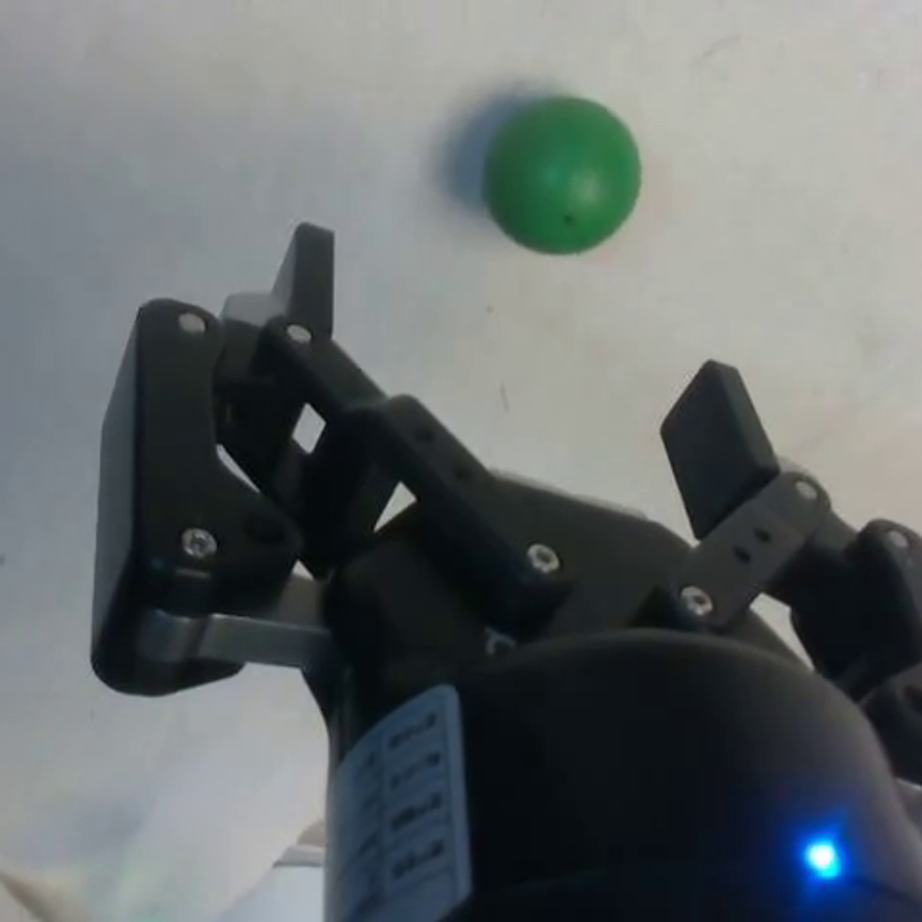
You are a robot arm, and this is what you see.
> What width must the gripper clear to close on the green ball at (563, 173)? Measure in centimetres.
4.3
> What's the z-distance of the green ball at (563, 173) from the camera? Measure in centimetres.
31.9
